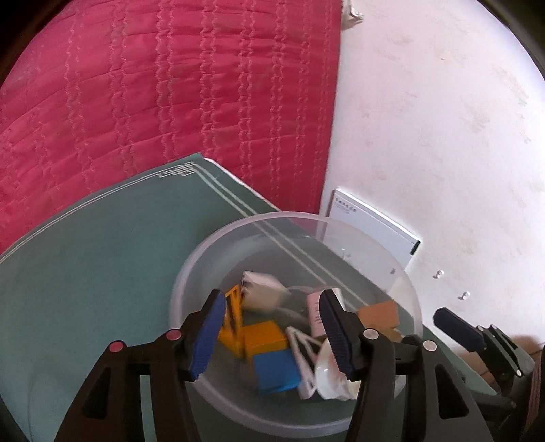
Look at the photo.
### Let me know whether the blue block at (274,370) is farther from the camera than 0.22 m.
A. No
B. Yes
A

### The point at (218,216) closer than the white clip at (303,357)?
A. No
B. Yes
A

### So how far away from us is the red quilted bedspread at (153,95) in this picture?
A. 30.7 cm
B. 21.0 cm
A

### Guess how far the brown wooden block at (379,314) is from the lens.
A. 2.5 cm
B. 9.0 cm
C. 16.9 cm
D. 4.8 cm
C

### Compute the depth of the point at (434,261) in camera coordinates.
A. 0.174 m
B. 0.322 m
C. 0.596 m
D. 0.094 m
C

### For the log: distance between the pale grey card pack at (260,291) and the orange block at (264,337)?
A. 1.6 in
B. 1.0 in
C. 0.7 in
A

